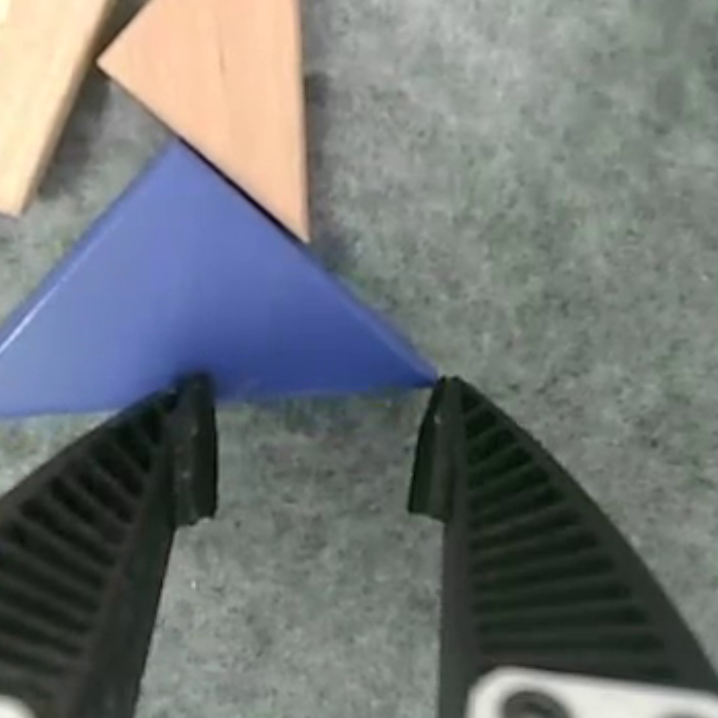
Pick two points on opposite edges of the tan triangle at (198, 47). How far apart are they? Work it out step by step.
Physical size ≈ 2.3 cm
Edge pixels: (103, 51), (298, 43)
Size in pixels = sqrt((298 - 103)^2 + (51 - 43)^2) = 195 px
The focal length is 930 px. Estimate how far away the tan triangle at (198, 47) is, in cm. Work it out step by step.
Distance from the camera = focal length * physical size / size in pixels = 930 * 2.3 / 195 = 11.0 cm
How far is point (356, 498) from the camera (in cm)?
13.2
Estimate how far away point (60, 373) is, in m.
0.115
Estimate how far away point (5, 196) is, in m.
0.114
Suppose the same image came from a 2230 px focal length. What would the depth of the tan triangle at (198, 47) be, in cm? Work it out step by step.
Distance from the camera = focal length * physical size / size in pixels = 2230 * 2.3 / 195 = 26.3 cm
